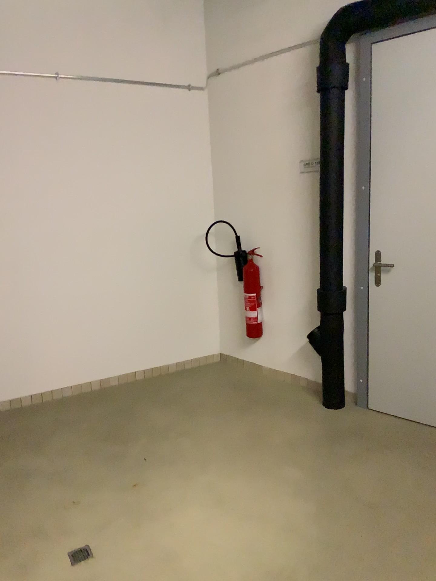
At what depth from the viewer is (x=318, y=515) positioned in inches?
88.0

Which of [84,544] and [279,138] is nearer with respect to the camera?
[84,544]

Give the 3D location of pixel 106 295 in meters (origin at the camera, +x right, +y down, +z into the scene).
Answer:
(-0.88, 0.09, 3.85)

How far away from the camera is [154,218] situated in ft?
13.0

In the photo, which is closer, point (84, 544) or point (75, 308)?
point (84, 544)

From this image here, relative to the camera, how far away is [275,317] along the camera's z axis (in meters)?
3.84

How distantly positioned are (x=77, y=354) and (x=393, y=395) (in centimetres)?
234

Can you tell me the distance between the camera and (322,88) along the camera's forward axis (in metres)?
2.99

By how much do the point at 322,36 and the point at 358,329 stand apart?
6.17 feet

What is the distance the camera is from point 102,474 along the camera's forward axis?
105 inches

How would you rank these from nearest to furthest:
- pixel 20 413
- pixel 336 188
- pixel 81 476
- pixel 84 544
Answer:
pixel 84 544, pixel 81 476, pixel 336 188, pixel 20 413

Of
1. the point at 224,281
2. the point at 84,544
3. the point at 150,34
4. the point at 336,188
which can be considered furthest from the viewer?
the point at 224,281

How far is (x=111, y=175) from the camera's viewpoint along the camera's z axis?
12.2ft

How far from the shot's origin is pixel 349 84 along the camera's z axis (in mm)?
2914

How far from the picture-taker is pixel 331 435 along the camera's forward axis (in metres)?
2.95

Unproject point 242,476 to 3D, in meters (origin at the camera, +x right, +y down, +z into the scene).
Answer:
(0.14, 1.03, 2.58)

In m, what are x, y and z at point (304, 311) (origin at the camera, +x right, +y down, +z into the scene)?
(0.66, 0.20, 3.66)

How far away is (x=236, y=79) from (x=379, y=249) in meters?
1.79

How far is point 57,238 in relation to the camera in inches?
141

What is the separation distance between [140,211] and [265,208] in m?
1.00

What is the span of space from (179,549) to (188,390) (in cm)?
171

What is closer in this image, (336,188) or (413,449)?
(413,449)

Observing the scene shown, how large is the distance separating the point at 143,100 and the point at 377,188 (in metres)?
1.94
